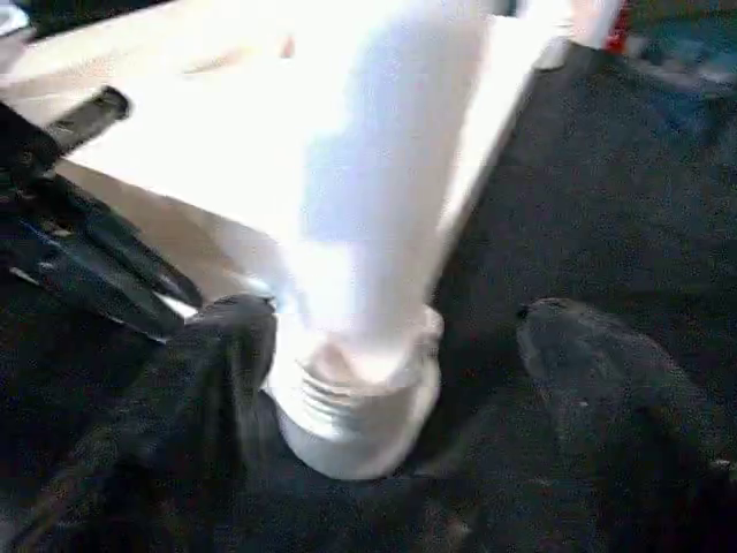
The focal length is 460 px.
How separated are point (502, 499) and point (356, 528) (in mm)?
56

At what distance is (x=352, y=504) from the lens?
0.551 feet

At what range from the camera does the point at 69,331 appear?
212 millimetres

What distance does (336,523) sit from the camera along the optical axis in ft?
0.535

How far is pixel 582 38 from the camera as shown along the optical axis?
55.7 cm

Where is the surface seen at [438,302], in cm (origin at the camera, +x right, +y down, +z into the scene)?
(3.6, 1.2, 23.8)

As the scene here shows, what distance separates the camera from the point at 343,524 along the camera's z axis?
0.163m

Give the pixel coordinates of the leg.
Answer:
(370, 219)

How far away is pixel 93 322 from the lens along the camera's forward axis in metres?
0.217

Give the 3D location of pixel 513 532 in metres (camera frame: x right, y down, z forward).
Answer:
(0.052, 0.091, 0.163)

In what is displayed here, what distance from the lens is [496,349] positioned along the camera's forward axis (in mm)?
218

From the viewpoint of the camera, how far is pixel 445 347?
21.7 centimetres
